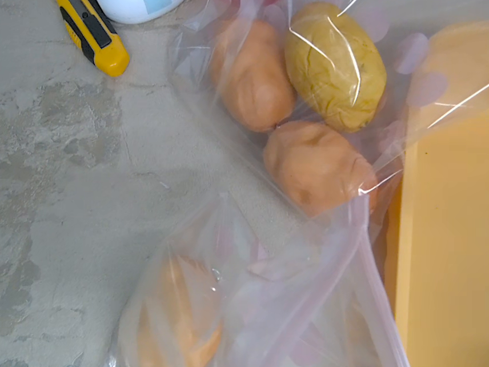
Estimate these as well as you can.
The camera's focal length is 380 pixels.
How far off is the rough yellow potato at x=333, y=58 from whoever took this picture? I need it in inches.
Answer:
~10.0 in
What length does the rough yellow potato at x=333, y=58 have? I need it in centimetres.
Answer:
~8.2 cm
